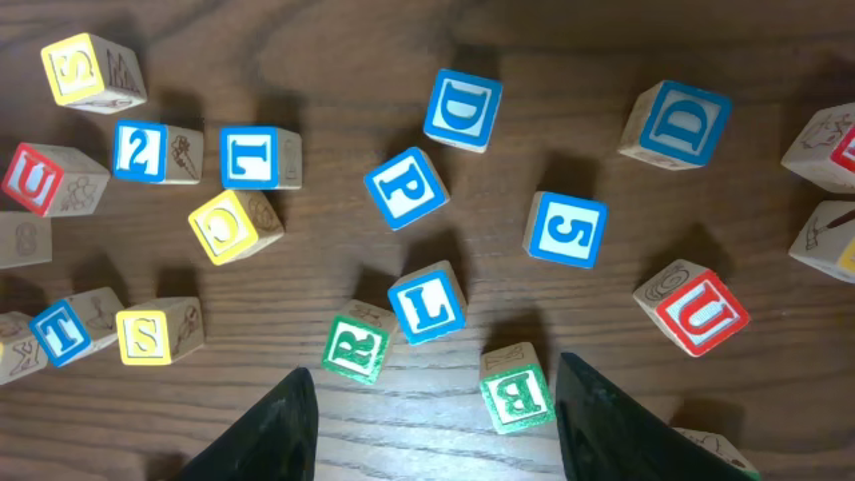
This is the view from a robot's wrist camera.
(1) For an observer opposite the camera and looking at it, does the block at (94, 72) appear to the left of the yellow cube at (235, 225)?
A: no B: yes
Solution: A
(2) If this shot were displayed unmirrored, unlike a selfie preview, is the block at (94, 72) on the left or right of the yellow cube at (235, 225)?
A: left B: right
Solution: A
